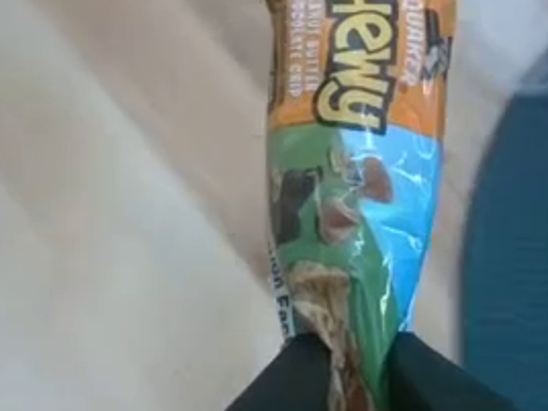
(1) What's the distance between pixel (230, 180) and pixel (403, 72)? [meters] Just the number.
Solution: 0.113
(2) Measured from the camera, is pixel (185, 33) farther than pixel (524, 346)?
Solution: Yes
(3) Find the distance between pixel (50, 29) and the camera. [meters] Just the number.
Solution: 0.237
(4) the depth at pixel (103, 185)? [meters] Just the number.
Solution: 0.213
(5) Looking at this photo, what's the depth of pixel (518, 385)? [meters] Just the number.
Solution: 0.200
(6) What's the distance from my viewpoint to pixel (403, 72)? [meters] Just the number.
Solution: 0.114
(7) Can you tell how far pixel (230, 180) is from the camera? [meters] Just the number.
Solution: 0.220
